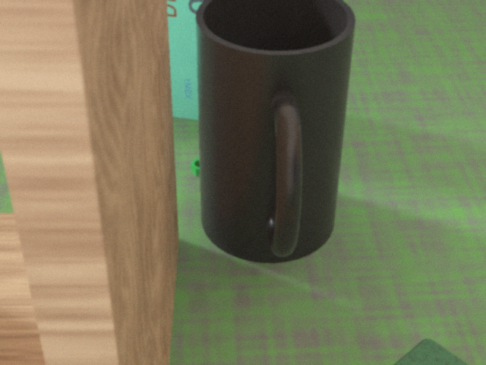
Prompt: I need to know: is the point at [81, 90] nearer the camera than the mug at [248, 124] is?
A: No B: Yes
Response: B: Yes

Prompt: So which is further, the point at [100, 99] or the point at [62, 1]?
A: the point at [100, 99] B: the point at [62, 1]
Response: A: the point at [100, 99]

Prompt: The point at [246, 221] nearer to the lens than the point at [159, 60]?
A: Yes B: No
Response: B: No

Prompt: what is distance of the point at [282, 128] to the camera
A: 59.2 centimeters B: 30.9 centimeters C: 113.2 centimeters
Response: B: 30.9 centimeters

